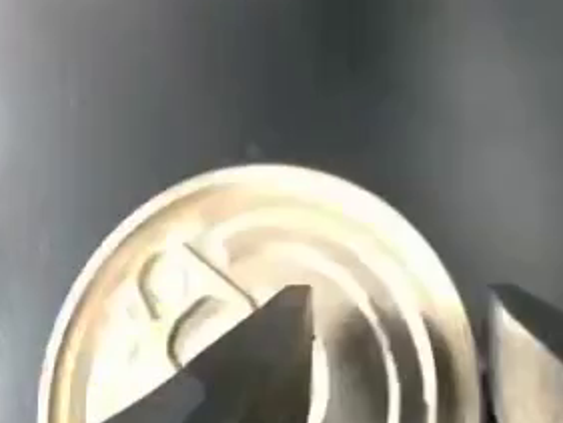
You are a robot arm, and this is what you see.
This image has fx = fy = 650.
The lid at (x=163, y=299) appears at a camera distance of 13.7 cm.
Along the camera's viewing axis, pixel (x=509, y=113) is 15.6 cm out.
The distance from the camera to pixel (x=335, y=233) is 12.8 cm.
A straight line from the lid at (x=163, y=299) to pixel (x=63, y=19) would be 12.8 cm long.
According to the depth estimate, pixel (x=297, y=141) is 17.6 cm from the camera.
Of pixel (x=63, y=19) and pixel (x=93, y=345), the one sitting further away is pixel (x=63, y=19).
